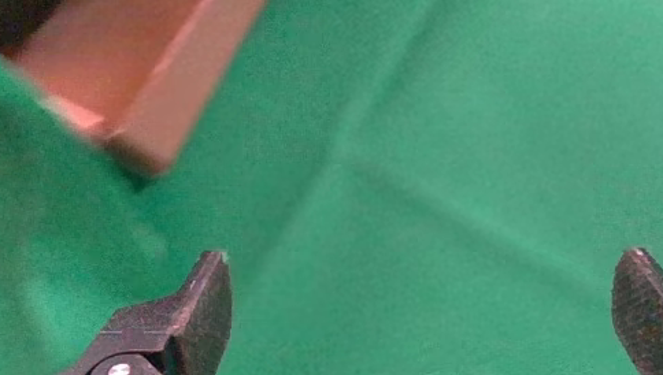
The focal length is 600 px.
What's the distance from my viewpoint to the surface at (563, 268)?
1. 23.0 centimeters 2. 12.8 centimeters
1

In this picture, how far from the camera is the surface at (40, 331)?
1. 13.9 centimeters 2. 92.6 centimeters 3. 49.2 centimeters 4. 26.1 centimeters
4

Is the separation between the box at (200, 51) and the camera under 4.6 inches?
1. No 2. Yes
1

